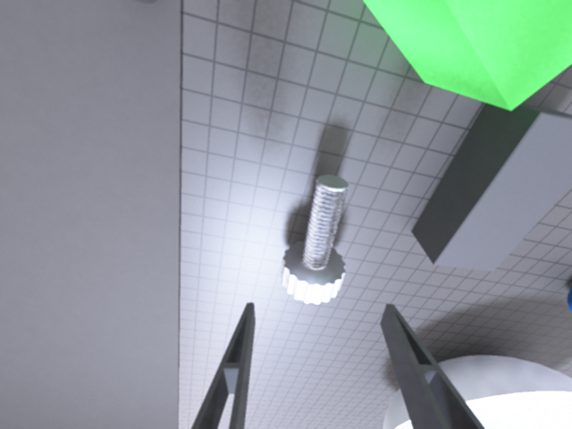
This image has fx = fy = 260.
1. Say which is more distant from the camera: the block located at 497,186 or the bowl located at 502,382.
The bowl.
2. Who's closer to the camera, the spot at 19,381 or the spot at 189,332?
The spot at 189,332.
3. Which sits in front relative to the camera, the bolt located at 313,264 or the spot at 539,319?
The bolt located at 313,264.
